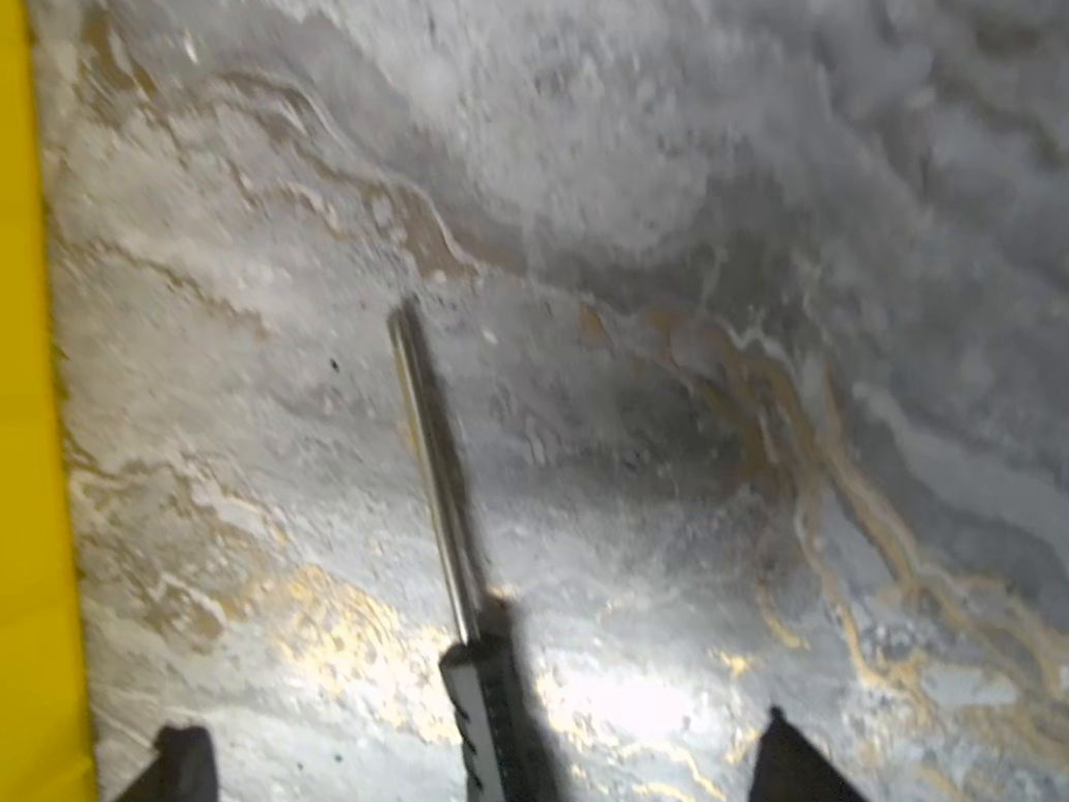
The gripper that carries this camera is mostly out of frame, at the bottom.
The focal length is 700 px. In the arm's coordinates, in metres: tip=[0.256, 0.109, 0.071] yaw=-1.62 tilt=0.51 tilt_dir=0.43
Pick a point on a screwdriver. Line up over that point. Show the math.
Screwdriver: at (476, 665)
Spot straight below the gripper: (572, 616)
Offset right in the picture ≈ -0.019 m
Offset up in the picture ≈ -0.009 m
Picture right, in the arm's axes = (cos(yaw), sin(yaw)) = (cos(-1.62), sin(-1.62)) = (-0.049, -0.999)
Picture up, in the arm's axes = (-sin(yaw), cos(yaw)) = (0.999, -0.049)
Move = offset right × picture right + offset up × picture up = -0.019 × (-0.049, -0.999) + (-0.009) × (0.999, -0.049) = (-0.008, 0.019) m
New position = tip + move = (0.256, 0.109) + (-0.008, 0.019) = (0.248, 0.128) m
Length of the move = √((-0.008)² + 0.019²) = 0.021 m
Lined up before moving (within 0.02 m)? 0.021 ≥ 0.02, so no
